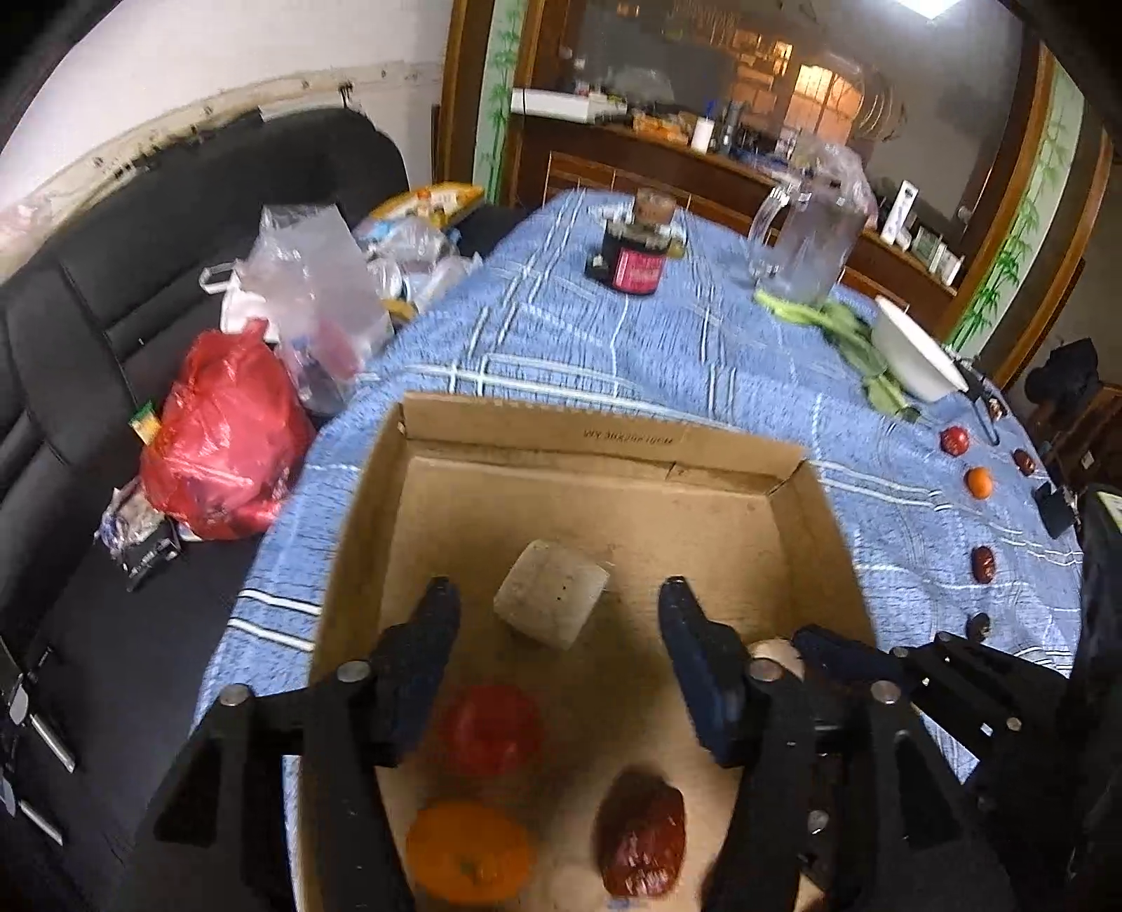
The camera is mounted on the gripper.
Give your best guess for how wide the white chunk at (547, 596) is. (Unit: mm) roughly 30 millimetres
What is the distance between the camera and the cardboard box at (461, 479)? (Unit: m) roughly 0.19 metres
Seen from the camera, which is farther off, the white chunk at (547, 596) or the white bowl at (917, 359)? the white bowl
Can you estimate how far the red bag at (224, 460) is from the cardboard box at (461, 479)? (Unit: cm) roughly 40 centimetres
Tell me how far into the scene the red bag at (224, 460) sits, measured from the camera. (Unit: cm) roughly 39 centimetres
